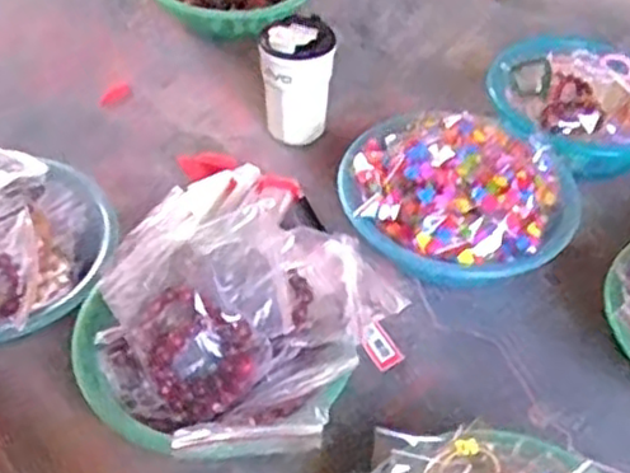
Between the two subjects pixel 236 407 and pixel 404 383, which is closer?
pixel 236 407

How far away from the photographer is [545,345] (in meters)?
0.81

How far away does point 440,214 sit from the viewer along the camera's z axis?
0.81 metres

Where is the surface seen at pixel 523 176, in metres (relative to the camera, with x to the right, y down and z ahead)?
(0.206, -0.060, 0.828)

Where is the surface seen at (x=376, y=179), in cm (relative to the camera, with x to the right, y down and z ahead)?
(6.3, -5.8, 85.4)

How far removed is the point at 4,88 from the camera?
1119 millimetres

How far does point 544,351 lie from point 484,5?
0.63 meters

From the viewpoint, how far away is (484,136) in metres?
0.85

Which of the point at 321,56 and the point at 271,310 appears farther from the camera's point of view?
the point at 321,56

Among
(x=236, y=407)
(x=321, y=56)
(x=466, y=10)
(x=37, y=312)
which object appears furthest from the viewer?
(x=466, y=10)

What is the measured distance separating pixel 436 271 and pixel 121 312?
302mm

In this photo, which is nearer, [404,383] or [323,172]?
[404,383]

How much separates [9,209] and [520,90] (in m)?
0.59

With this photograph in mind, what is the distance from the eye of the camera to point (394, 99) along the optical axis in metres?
1.09

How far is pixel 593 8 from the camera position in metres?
1.28

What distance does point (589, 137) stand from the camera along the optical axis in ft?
3.05

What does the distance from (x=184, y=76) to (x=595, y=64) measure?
1.707 feet

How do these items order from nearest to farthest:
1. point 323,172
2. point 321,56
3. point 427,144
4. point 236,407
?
point 236,407, point 427,144, point 321,56, point 323,172

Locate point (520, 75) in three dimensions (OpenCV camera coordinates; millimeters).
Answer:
(247, -194, 1010)

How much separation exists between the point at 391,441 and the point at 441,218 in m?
0.26

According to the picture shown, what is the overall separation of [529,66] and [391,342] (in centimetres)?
41.4

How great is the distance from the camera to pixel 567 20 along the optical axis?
1241mm

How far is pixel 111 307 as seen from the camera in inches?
28.31
